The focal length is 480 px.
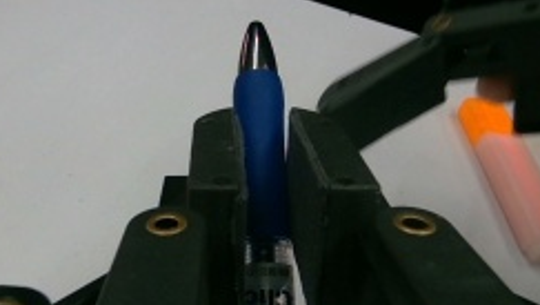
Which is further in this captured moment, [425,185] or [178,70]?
[178,70]

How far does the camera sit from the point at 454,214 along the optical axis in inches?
10.36

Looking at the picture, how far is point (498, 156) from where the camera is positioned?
11.20 inches

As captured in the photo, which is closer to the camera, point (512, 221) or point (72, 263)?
point (72, 263)

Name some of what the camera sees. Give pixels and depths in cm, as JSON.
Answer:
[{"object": "blue pen", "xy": [263, 145], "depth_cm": 9.4}, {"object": "orange marker", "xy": [525, 192], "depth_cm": 26.3}]

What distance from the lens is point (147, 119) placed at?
283mm

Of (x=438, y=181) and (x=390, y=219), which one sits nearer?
(x=390, y=219)

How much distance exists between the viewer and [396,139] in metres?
0.301

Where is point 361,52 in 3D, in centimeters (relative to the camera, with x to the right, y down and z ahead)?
(6.6, -7.3, 36.6)

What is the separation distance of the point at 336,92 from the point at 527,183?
0.173 meters

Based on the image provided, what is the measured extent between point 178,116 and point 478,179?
178 millimetres

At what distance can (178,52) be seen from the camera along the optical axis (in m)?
0.337

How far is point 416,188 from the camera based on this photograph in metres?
0.273

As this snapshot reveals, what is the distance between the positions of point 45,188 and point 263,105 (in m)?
0.180

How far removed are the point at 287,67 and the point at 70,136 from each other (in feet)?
0.504

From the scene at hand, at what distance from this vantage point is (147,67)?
12.55 inches

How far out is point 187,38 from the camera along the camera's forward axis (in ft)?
1.151

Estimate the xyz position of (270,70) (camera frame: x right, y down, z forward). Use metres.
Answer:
(0.000, -0.017, 0.101)
